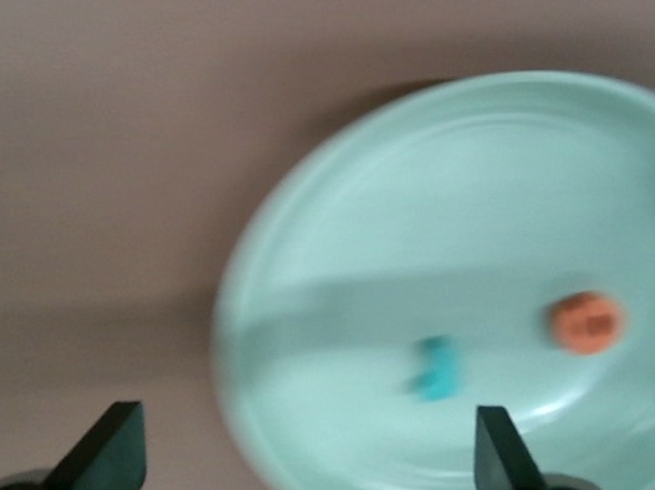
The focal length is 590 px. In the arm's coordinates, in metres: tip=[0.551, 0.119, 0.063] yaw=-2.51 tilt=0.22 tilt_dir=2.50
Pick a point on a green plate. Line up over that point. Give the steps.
Green plate: at (480, 200)
Where the gripper would land: (312, 314)
Offset right in the image ≈ 0.062 m
Offset up in the image ≈ 0.043 m
Image right, in the arm's axes = (cos(yaw), sin(yaw)) = (cos(-2.51), sin(-2.51)) = (-0.807, -0.590)
Image up, in the arm's axes = (-sin(yaw), cos(yaw)) = (0.590, -0.807)
Move = offset right · image right + offset up · image up = 0.062 · (-0.807, -0.590) + 0.043 · (0.590, -0.807) = (-0.025, -0.071) m
Goal = tip + move = (0.551, 0.119) + (-0.025, -0.071) = (0.526, 0.048) m
Length of the move = √((-0.025)² + (-0.071)²) = 0.075 m
Already lined up (within 0.02 m)? 0.075 ≥ 0.02, so no
